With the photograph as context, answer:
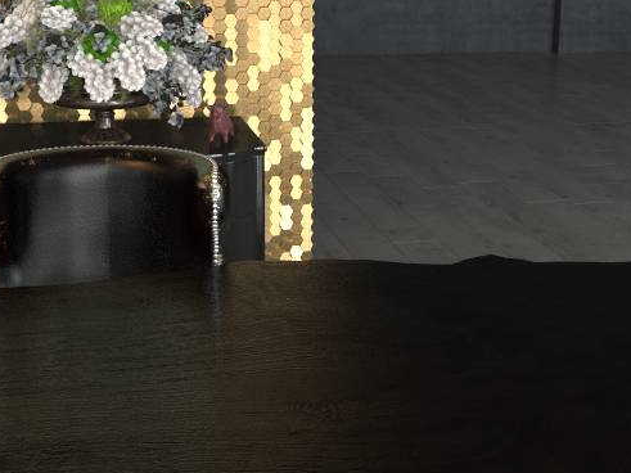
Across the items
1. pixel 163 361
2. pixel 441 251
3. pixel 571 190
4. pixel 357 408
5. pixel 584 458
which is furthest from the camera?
pixel 571 190

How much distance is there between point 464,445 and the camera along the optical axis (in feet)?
4.89

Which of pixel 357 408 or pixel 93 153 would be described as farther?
pixel 93 153

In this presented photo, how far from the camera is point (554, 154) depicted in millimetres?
7322

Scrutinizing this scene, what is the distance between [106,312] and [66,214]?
0.46 meters

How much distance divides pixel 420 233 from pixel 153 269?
3.36m

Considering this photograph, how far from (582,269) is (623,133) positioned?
6.13 meters

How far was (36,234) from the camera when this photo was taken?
7.61ft

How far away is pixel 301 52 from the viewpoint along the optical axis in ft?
15.3

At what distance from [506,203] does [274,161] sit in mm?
1846

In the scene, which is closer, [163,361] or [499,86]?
[163,361]

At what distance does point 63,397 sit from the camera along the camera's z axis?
1632mm

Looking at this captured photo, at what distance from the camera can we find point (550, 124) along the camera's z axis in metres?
8.31

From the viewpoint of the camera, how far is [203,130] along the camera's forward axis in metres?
4.36

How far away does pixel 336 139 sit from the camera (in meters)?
7.72

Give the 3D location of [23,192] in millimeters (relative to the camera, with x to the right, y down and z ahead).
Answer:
(-575, -88, 2286)

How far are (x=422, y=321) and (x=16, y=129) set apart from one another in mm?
2814

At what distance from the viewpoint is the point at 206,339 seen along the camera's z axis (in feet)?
6.03

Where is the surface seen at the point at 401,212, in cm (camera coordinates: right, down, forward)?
(45, -13, 597)

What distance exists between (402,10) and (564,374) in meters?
10.3

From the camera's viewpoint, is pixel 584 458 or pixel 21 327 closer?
pixel 584 458

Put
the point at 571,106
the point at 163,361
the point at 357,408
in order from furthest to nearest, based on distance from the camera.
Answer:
the point at 571,106, the point at 163,361, the point at 357,408

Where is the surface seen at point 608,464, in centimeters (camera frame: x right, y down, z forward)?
(37, 29, 144)
